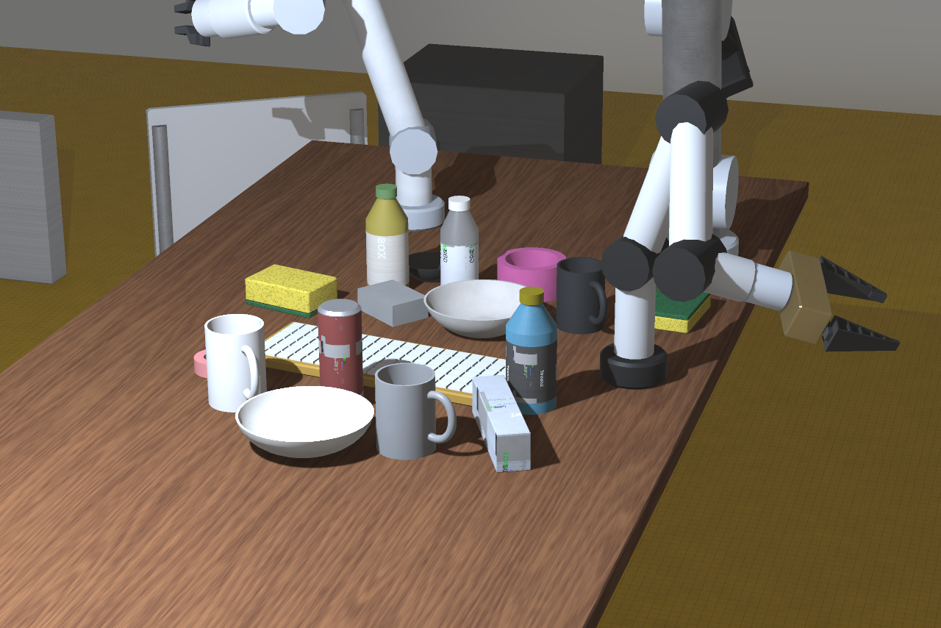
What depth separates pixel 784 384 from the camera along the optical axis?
476.7cm

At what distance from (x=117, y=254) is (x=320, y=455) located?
3367 mm

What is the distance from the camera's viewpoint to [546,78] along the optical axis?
18.418ft

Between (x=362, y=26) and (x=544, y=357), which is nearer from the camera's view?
(x=544, y=357)

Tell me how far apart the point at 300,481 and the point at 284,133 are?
1676mm

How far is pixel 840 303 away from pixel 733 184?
7.685ft

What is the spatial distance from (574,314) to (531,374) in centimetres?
27.7

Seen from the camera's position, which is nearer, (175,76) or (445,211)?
(445,211)

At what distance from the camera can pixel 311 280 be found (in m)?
2.847

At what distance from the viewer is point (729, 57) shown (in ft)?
10.687

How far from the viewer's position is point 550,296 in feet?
9.434

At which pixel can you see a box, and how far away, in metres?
(501,423), 2.367 metres

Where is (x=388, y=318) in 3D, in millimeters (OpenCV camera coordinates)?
(-112, 7, 2791)

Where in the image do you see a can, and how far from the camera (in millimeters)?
(340,345), 2477 millimeters

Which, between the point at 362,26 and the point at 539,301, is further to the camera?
the point at 362,26

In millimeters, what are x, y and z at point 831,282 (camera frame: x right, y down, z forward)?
(431, -37, 2445)

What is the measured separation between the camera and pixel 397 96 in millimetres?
3102

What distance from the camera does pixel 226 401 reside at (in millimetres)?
2517

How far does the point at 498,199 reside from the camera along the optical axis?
130.28 inches
